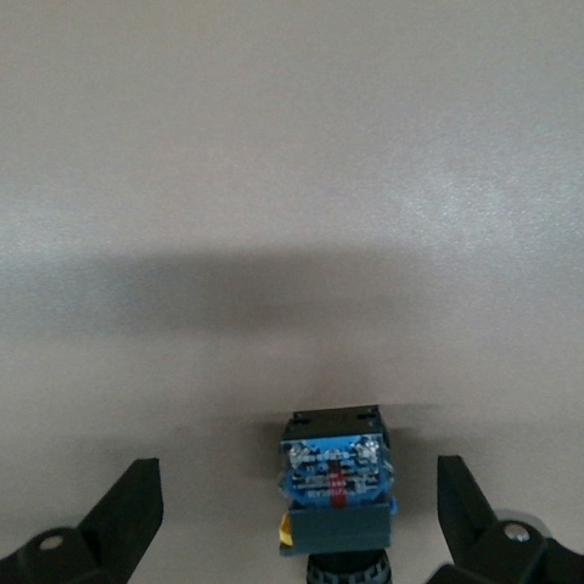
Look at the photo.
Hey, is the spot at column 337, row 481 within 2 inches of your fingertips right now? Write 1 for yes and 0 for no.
1

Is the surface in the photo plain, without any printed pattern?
Yes, it is plain.

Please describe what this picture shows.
The picture shows a small blue and black object with a ridged black round part, resting on a plain greyish surface between the black fingers of a gripper.

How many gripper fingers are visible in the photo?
Two gripper fingers are visible.

